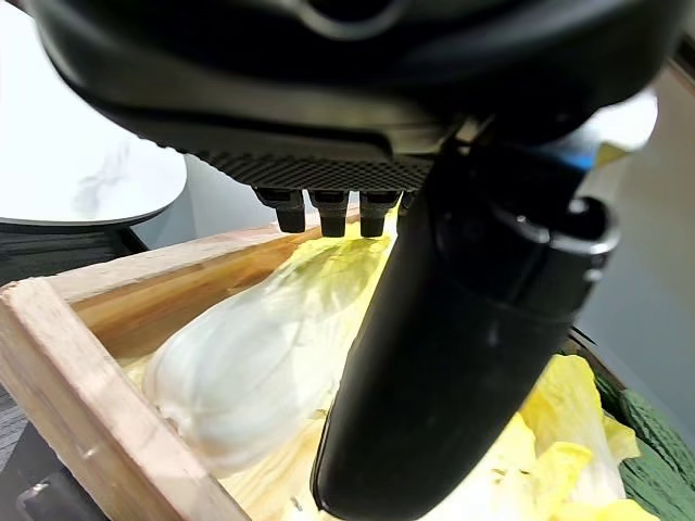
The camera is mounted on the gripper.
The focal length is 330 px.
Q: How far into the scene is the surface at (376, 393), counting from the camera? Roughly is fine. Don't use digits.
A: Seven centimetres.
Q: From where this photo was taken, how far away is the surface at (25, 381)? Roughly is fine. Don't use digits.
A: Twelve centimetres.
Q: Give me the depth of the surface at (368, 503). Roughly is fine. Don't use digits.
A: Eight centimetres.
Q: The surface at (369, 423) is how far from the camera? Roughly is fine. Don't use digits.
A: Seven centimetres.
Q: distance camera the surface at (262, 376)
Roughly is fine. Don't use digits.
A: Sixteen centimetres.
